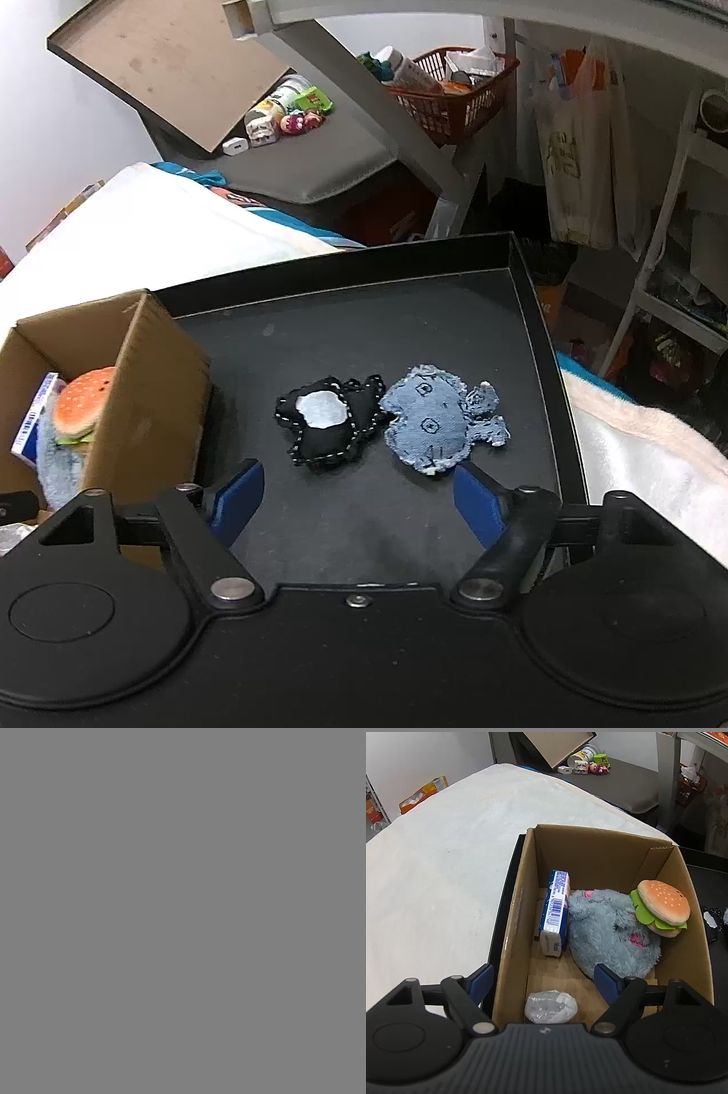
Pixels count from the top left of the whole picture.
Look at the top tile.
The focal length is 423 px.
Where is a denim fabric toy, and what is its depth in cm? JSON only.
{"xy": [440, 420], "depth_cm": 22.5}
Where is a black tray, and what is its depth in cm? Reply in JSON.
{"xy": [533, 309], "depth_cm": 25.2}
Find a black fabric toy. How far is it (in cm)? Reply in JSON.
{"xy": [326, 420], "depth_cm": 24.1}
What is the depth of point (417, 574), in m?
0.199
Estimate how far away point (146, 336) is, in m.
0.216
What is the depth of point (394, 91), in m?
0.424
